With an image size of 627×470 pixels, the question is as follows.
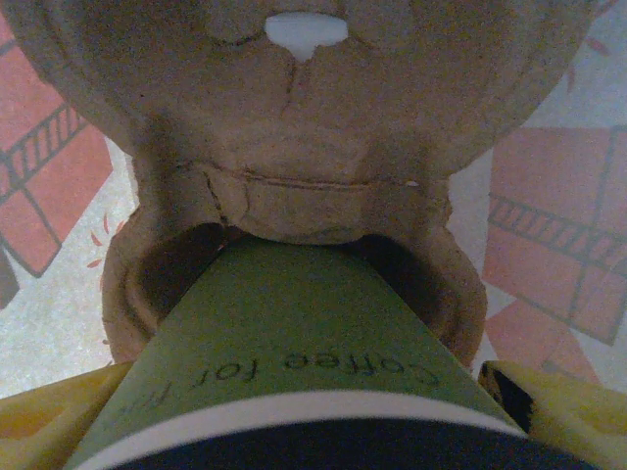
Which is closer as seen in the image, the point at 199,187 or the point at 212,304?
the point at 212,304

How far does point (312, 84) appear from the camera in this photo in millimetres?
91

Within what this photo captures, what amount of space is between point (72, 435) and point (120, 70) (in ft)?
0.229

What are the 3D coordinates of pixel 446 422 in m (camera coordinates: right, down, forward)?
(0.017, 0.024, 0.048)

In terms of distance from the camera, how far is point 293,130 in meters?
0.088

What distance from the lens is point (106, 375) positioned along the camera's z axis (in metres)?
0.082

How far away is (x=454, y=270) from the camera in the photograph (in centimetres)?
9.5

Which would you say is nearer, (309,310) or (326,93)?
(309,310)

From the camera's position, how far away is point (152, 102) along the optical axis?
0.271 feet

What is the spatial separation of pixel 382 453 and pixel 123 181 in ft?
0.399

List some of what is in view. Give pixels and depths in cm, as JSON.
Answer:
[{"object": "coffee cup", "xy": [295, 363], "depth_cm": 5.6}, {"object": "black lid", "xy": [313, 453], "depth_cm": 4.3}, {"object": "brown cardboard carrier", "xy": [295, 147], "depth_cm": 8.9}]

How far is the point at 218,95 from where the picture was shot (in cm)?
8.5

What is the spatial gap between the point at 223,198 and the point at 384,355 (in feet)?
0.182

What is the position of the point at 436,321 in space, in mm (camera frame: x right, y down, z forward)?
(35, 23, 105)

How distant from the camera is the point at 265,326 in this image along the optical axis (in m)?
0.066

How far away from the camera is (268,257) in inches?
3.67
